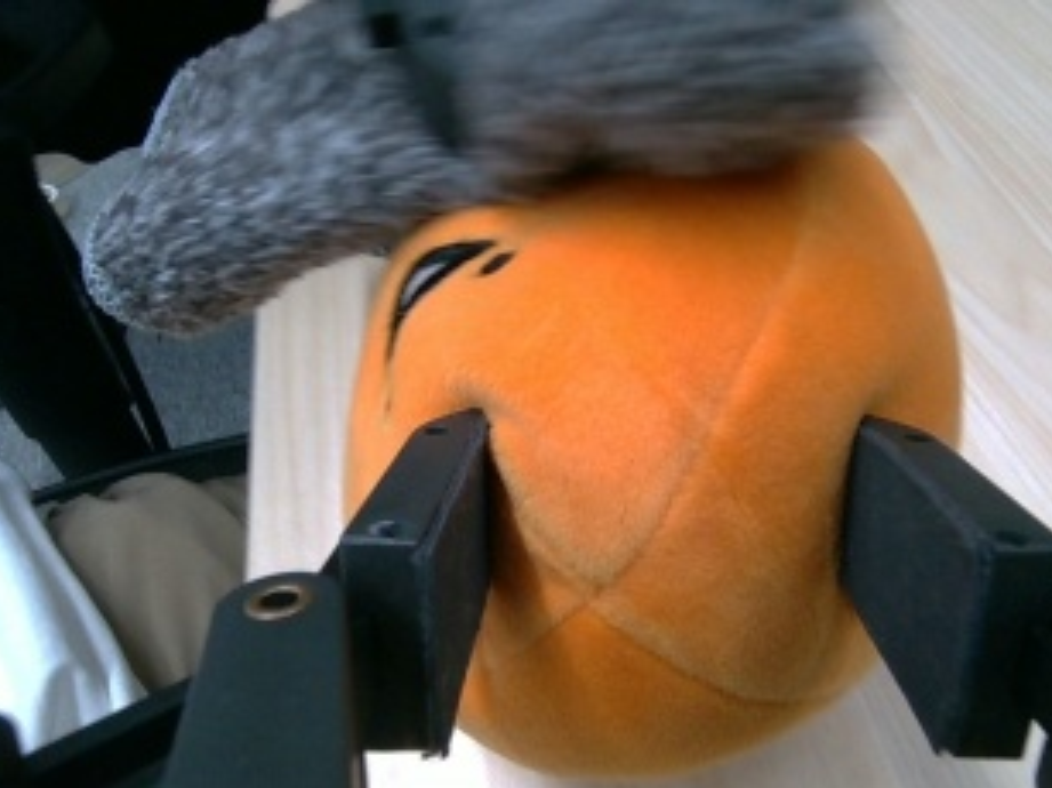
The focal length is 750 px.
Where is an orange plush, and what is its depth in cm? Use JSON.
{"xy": [676, 323], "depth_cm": 10.1}
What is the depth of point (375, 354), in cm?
10.7
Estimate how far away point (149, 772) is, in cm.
6.3
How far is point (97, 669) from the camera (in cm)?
23.9
